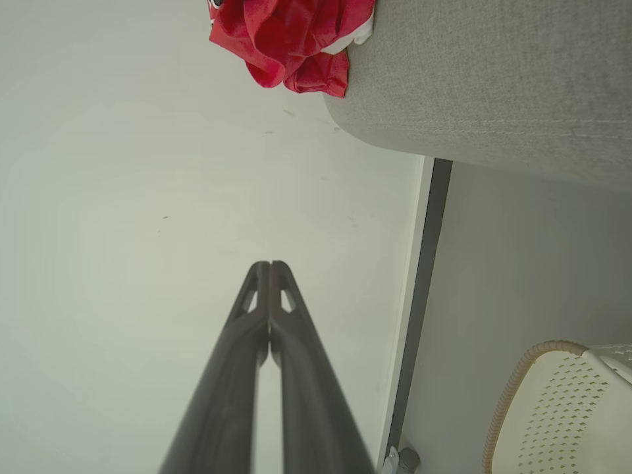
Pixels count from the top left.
Query: The spot at column 256, row 103 and the spot at column 130, row 363: distance?
(A) 1.340 meters (B) 0.652 meters (C) 2.753 meters
Result: (B) 0.652 meters
Query: What's the range from the camera to the spot at column 4, row 27?
(A) 0.258 meters (B) 0.449 meters
Result: (B) 0.449 meters
Query: Is the spot at column 256, row 103 less than 1 meter away from where the picture was taken?
(A) Yes (B) No
Result: (A) Yes
Query: I'd like to know the distance between the spot at column 432, row 295 and the spot at column 4, row 27.
(A) 0.973 meters (B) 1.445 meters
Result: (A) 0.973 meters
Query: How far is it from the spot at column 263, row 34 over to the spot at column 304, row 283?
(A) 1.222 meters (B) 0.557 meters
Result: (B) 0.557 meters
